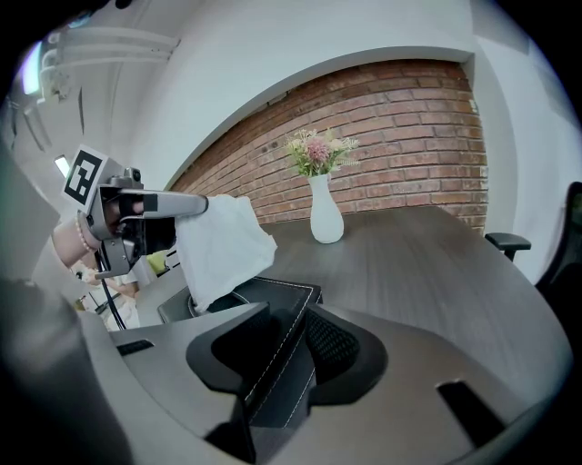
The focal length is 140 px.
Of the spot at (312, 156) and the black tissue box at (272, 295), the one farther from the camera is the spot at (312, 156).
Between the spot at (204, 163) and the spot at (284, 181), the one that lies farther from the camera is the spot at (204, 163).
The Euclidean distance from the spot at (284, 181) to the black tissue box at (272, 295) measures 703 mm.
